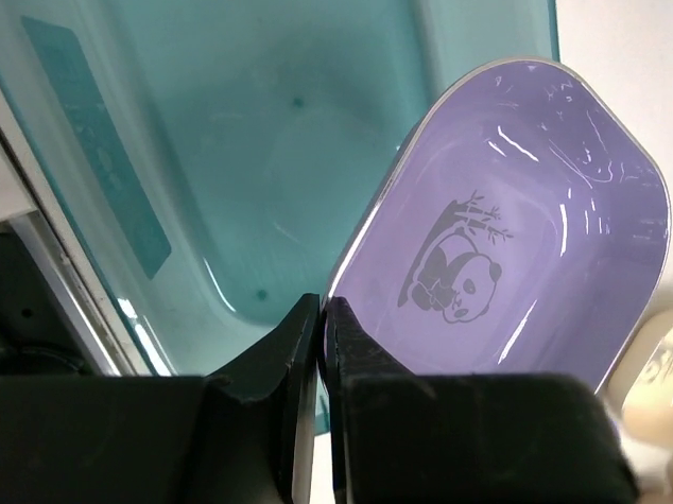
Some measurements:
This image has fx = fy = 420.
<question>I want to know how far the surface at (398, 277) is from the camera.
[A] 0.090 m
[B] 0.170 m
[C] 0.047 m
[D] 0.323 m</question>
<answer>[B]</answer>
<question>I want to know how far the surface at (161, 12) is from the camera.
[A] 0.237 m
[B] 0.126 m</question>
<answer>[A]</answer>
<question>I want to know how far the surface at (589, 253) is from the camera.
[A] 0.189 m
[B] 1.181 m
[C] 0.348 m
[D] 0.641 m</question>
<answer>[A]</answer>
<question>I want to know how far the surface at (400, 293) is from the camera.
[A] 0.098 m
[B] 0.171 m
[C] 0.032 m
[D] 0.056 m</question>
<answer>[B]</answer>
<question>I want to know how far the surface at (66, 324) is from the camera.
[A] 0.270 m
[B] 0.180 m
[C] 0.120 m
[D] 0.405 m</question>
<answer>[A]</answer>
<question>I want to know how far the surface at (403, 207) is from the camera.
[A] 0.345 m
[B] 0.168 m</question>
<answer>[B]</answer>
